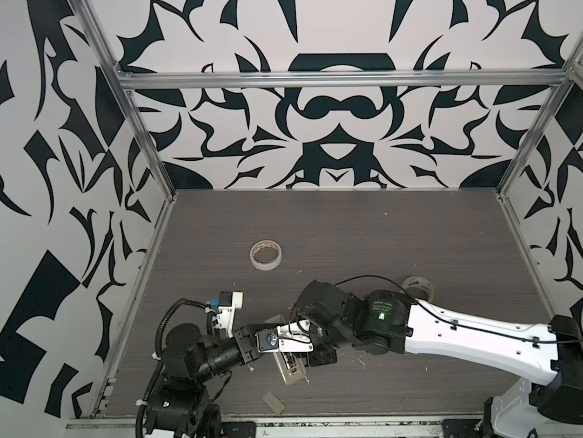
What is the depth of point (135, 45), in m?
0.887
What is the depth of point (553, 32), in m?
0.875
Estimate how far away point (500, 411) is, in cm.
62.3
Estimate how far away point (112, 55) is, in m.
0.895
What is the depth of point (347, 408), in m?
0.801
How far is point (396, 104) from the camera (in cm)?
103.3
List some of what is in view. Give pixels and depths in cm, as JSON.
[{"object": "grey battery cover", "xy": [269, 398], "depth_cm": 81.1}, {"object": "white masking tape roll", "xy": [265, 255], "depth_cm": 105.2}]
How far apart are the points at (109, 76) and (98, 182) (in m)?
0.281
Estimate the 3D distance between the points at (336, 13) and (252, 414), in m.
0.942
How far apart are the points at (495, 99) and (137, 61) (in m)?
0.990
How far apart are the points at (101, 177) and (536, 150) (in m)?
1.258
